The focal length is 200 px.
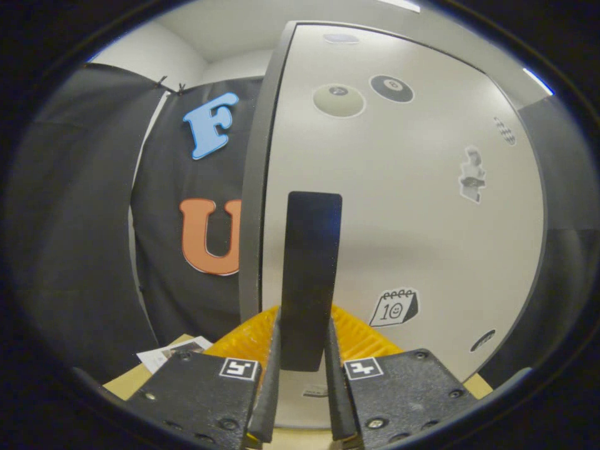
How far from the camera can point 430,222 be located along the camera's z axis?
0.15 m

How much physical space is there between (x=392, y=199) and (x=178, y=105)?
1166mm

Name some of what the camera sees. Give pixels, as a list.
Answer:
- tall black handle (309,262)
- dark panel (569,238)

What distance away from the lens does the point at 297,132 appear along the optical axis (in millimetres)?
157

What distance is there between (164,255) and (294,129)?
738mm

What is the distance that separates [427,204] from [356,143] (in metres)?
0.09

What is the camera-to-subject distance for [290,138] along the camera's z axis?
15.7 centimetres

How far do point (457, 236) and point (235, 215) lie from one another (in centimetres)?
61.8

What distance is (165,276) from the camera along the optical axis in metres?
0.63

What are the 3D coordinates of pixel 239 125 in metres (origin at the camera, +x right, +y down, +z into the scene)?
(-0.251, -0.474, 0.709)

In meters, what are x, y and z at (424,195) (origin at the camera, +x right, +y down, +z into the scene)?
(0.109, -0.030, 0.151)

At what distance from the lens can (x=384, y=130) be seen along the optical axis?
153 mm

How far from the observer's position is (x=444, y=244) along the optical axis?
0.489 ft

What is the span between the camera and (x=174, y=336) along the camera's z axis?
609 mm

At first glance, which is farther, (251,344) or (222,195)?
(222,195)

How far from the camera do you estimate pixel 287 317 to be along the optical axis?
0.12 m

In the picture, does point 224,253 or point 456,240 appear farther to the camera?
point 224,253

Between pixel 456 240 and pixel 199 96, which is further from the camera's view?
pixel 199 96
